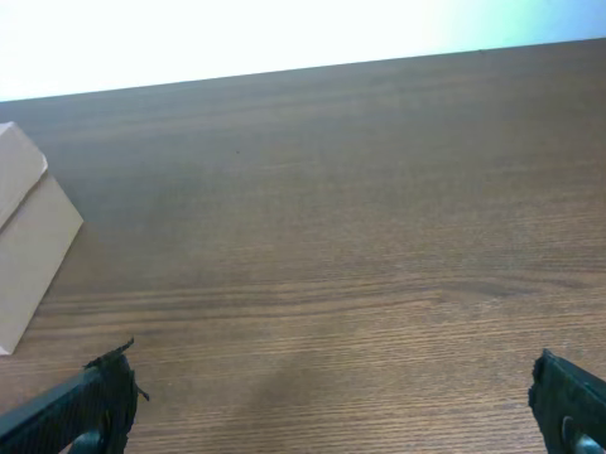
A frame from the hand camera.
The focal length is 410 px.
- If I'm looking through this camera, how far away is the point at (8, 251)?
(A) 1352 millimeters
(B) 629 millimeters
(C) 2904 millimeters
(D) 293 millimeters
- (D) 293 millimeters
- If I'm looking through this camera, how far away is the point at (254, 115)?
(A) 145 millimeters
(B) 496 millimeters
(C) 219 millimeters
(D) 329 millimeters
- (B) 496 millimeters
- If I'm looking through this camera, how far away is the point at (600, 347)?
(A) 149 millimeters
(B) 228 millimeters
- (B) 228 millimeters
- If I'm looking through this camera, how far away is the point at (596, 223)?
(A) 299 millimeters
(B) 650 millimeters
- (A) 299 millimeters
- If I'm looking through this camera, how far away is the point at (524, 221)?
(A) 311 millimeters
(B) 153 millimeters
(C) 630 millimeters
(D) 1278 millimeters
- (A) 311 millimeters
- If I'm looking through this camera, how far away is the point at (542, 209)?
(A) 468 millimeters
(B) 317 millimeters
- (B) 317 millimeters
